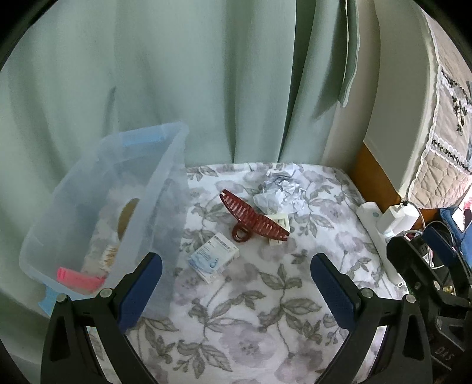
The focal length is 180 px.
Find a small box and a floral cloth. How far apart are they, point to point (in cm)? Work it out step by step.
Small box: at (214, 257), depth ~ 25.4 cm
Floral cloth: at (265, 295), depth ~ 23.3 cm
Gap across the image ~ 9.2 cm
Depth gap = 25.4 - 23.3 = 2.1 cm
Straight-line distance = sqrt(gap across the image**2 + depth gap**2) = sqrt(9.2**2 + 2.1**2) = 9.4 cm
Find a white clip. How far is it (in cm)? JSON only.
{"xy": [280, 221], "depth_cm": 29.4}
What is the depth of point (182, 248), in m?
0.295
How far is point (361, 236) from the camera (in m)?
0.286
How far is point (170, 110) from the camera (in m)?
0.307
